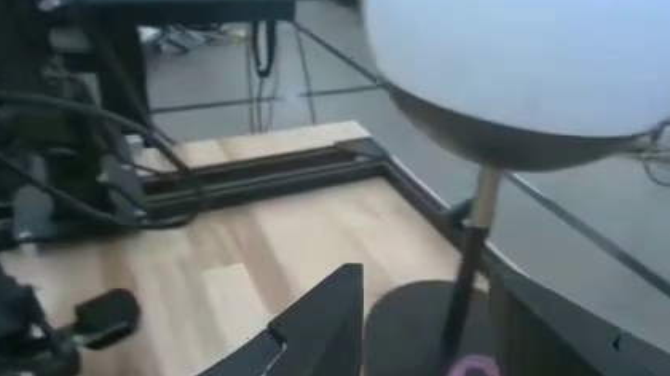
Prompt: Determine the distance from the spot at pixel x=96, y=3 to the spot at pixel x=184, y=37. I need it in centimetres.
Response: 306.3 cm

Prompt: What's the front-to-back distance from the spot at pixel x=667, y=284 to the spot at pixel x=184, y=37, relative to the camera, in centimetres?
Response: 192.0 cm

Prompt: which one is more distant the spot at pixel x=573, y=160 or the spot at pixel x=278, y=298
Response: The spot at pixel x=278, y=298

Prompt: Tell me the distance from the viewpoint to the spot at pixel x=96, y=3. I need it in centimetres.
Response: 88.4 cm

Prompt: From this vantage point, how far off is the spot at pixel x=433, y=133, in centimetres?
Response: 29.1 cm

Prompt: For this image, determine the depth of the spot at pixel x=654, y=305. I need it in centimetres.
Response: 176.2 cm

Prompt: Roughly how far is the spot at pixel x=654, y=305 from the spot at pixel x=433, y=133 in the actual scene, in centimetres?
Response: 189.4 cm

